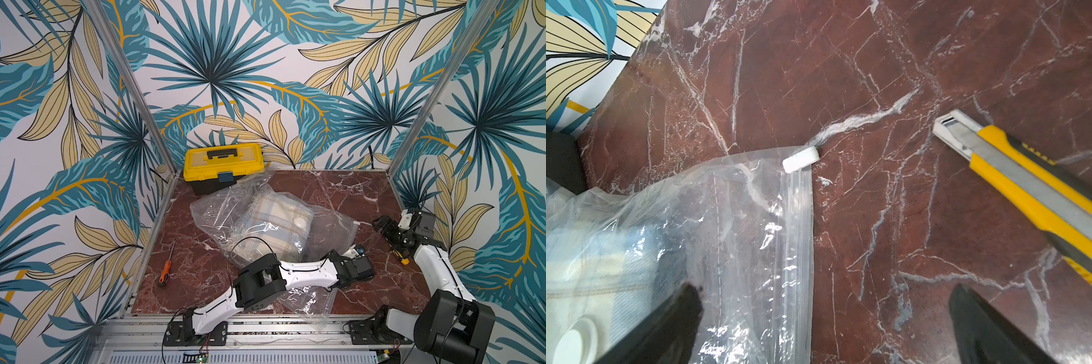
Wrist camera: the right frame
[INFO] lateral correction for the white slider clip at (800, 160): Left: 2.1 centimetres
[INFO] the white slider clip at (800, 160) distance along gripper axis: 13.9 centimetres
